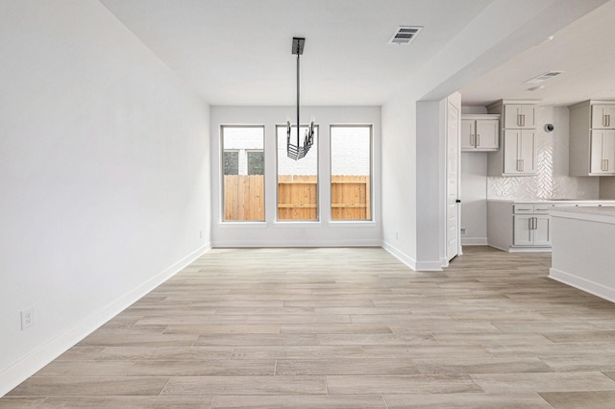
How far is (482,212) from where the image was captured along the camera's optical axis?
23.4ft

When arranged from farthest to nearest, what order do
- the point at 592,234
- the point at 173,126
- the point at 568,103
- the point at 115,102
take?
the point at 568,103 > the point at 173,126 > the point at 592,234 > the point at 115,102

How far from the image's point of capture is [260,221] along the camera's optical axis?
7.12m

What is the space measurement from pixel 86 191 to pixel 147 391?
1569mm

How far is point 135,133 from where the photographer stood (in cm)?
369

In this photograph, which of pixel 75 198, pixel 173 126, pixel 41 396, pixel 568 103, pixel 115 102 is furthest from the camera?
pixel 568 103

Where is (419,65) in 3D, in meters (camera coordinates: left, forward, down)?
(-1.37, 4.54, -1.70)

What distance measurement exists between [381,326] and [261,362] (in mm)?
1072

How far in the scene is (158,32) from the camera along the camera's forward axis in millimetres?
3535

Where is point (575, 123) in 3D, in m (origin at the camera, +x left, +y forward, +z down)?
(-5.04, 6.98, -1.53)

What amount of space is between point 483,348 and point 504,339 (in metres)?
0.27

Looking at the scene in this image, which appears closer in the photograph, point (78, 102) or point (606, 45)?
point (78, 102)

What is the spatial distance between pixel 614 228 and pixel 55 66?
16.2 feet

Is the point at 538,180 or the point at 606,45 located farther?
the point at 538,180

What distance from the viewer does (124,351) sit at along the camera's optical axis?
2.55 metres

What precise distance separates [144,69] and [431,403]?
3.92m

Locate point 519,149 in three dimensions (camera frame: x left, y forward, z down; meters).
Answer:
(-3.84, 6.73, -1.00)

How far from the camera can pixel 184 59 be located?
429 cm

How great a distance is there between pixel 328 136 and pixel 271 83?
2.01m

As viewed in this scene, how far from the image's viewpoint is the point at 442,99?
4.88 m

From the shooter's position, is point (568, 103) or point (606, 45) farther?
point (568, 103)

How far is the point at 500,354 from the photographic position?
8.15 ft

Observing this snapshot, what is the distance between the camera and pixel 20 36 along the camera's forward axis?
85.7 inches
